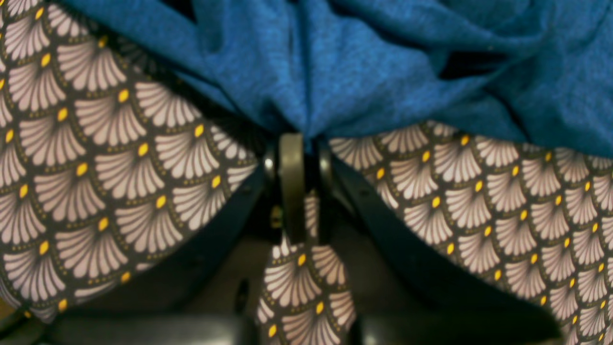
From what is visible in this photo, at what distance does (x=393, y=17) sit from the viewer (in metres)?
0.110

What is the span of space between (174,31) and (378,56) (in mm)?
87

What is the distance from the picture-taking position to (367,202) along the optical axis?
77mm

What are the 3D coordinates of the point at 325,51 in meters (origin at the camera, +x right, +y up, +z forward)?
(0.008, 0.051, 0.109)

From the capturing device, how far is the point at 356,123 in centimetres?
11.8

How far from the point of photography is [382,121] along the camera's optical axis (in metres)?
0.119

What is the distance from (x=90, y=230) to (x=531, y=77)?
229mm

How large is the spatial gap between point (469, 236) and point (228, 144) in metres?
0.145

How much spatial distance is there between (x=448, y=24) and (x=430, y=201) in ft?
0.290

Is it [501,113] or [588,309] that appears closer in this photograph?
[501,113]

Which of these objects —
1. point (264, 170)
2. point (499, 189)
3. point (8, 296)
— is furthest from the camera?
point (499, 189)

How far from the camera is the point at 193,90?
133 millimetres

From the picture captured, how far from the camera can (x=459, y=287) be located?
5.0cm

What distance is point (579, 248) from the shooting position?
16.5 centimetres

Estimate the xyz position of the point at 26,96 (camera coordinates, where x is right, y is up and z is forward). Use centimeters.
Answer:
(-13.1, 3.6, 12.0)

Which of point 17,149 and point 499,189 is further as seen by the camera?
point 499,189

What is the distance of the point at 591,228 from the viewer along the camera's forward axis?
0.166 m
